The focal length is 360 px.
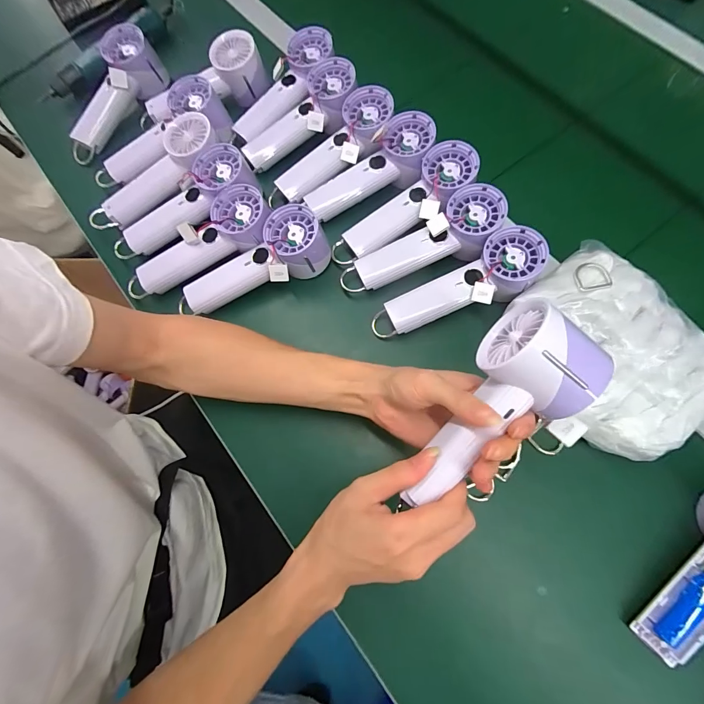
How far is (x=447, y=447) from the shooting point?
256 mm

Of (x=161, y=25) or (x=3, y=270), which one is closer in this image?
(x=3, y=270)

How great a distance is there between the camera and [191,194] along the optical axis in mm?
429

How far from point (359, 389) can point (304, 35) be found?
1.535ft

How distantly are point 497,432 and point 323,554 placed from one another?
15.2 cm

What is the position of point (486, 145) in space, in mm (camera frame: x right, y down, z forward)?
(247, -379, 660)

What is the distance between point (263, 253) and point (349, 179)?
0.146 metres

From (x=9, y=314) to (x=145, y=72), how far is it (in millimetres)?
440

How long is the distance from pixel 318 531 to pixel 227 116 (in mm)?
507

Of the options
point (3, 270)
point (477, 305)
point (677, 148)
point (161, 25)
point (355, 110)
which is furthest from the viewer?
point (677, 148)

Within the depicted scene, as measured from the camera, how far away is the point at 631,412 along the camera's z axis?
0.332 m

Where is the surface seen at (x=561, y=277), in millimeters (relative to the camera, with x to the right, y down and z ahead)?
(223, -80, 383)

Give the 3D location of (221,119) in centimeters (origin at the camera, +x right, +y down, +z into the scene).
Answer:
(-17.1, -30.4, 47.2)

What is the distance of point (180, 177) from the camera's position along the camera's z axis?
1.440ft

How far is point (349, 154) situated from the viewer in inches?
17.25

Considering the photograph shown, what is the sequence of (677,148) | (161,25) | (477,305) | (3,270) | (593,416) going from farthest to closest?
(677,148) → (161,25) → (477,305) → (593,416) → (3,270)

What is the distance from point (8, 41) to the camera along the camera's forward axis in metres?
0.708

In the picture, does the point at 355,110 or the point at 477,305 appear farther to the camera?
the point at 355,110

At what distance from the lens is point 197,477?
1.589ft

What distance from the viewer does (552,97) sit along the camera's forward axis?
56.6cm

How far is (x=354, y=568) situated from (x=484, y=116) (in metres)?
0.721

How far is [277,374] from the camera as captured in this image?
1.122 ft

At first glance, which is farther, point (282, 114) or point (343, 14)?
point (343, 14)
